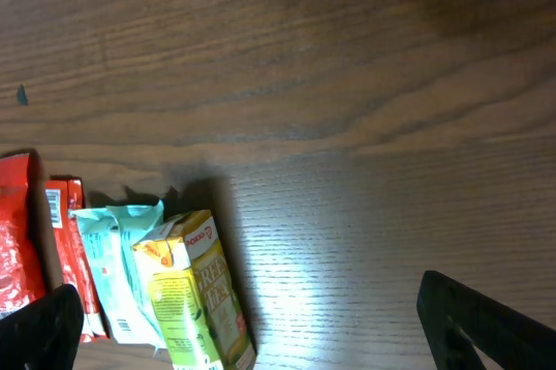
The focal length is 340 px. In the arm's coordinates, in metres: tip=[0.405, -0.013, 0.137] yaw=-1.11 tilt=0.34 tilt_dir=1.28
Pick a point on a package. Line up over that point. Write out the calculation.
Package: at (185, 274)
Spot straight below the gripper: (295, 194)
Error right in the image ≈ -0.062 m
Error up in the image ≈ -0.043 m
Image right, in the arm's axes = (cos(yaw), sin(yaw)) = (cos(-1.11), sin(-1.11)) = (0.445, -0.896)
Image up, in the arm's axes = (-sin(yaw), cos(yaw)) = (0.896, 0.445)
Move = error right × image right + error up × image up = -0.062 × (0.445, -0.896) + (-0.043) × (0.896, 0.445) = (-0.066, 0.036) m
Goal = tip + move = (0.405, -0.013) + (-0.066, 0.036) = (0.339, 0.023) m
Length of the move = √((-0.066)² + 0.036²) = 0.075 m
Lined up already (within 0.02 m)? 0.075 ≥ 0.02, so no
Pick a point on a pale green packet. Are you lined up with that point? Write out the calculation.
Pale green packet: at (114, 226)
Spot straight below the gripper: (295, 194)
Error right in the image ≈ -0.132 m
Error up in the image ≈ -0.028 m
Image right, in the arm's axes = (cos(yaw), sin(yaw)) = (cos(-1.11), sin(-1.11)) = (0.445, -0.896)
Image up, in the arm's axes = (-sin(yaw), cos(yaw)) = (0.896, 0.445)
Move = error right × image right + error up × image up = -0.132 × (0.445, -0.896) + (-0.028) × (0.896, 0.445) = (-0.084, 0.106) m
Goal = tip + move = (0.405, -0.013) + (-0.084, 0.106) = (0.321, 0.093) m
Length of the move = √((-0.084)² + 0.106²) = 0.135 m
Lined up (within 0.02 m)? 0.135 ≥ 0.02, so no
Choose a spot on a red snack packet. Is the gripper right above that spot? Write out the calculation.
Red snack packet: at (63, 191)
Spot straight below the gripper: (295, 194)
Error right in the image ≈ -0.193 m
Error up in the image ≈ -0.008 m
Image right, in the arm's axes = (cos(yaw), sin(yaw)) = (cos(-1.11), sin(-1.11)) = (0.445, -0.896)
Image up, in the arm's axes = (-sin(yaw), cos(yaw)) = (0.896, 0.445)
Move = error right × image right + error up × image up = -0.193 × (0.445, -0.896) + (-0.008) × (0.896, 0.445) = (-0.093, 0.169) m
Goal = tip + move = (0.405, -0.013) + (-0.093, 0.169) = (0.312, 0.156) m
Length of the move = √((-0.093)² + 0.169²) = 0.193 m
Lined up (within 0.02 m)? 0.193 ≥ 0.02, so no
